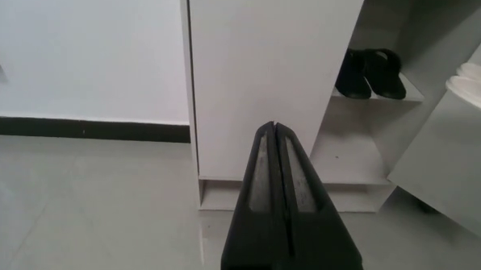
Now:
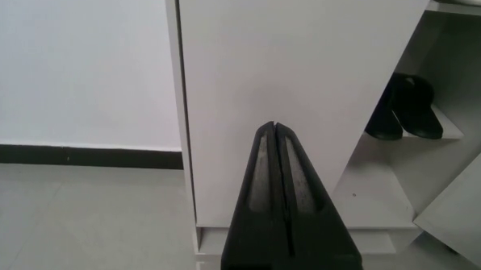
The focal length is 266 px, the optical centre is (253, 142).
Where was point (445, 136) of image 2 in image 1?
[408, 98]
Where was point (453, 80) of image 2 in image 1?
[416, 52]
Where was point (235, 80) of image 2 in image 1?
[231, 37]
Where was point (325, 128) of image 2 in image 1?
[303, 80]
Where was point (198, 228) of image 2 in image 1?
[200, 181]
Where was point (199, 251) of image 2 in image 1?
[201, 206]
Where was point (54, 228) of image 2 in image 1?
[74, 188]
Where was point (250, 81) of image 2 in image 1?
[242, 38]
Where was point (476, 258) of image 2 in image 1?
[436, 202]
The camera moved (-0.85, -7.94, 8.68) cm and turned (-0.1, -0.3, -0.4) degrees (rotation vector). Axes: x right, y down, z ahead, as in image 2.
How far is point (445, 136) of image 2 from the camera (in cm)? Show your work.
Same point in image 1: (408, 98)
Lens distortion: small
Corrected for the turn = (408, 98) rotated by (0.1, 0.3, 0.4) degrees = (410, 98)
Shift in y = 98 - 136 = -38 px
Pixels from centre = 98 - 142 = -44 px
Depth = (focal length * move down - pixels from centre * move ahead) / shift = (266 * (-7.94) - (-44) * 8.68) / (-38) = (-2112.04 - (-381.92)) / (-38) = -1730.12 / (-38) = 45.5 cm
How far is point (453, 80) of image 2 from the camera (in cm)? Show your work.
Same point in image 1: (416, 52)
Lens distortion: small
Corrected for the turn = (416, 52) rotated by (0.1, 0.3, 0.4) degrees = (419, 52)
Shift in x = 419 - 453 = -34 px
Pixels from centre = 419 - 253 = 166 px
Depth = (focal length * move right - pixels from centre * move ahead) / shift = (266 * (-0.85) - 166 * 8.68) / (-34) = (-226.1 - 1440.88) / (-34) = -1666.98 / (-34) = 49.0 cm
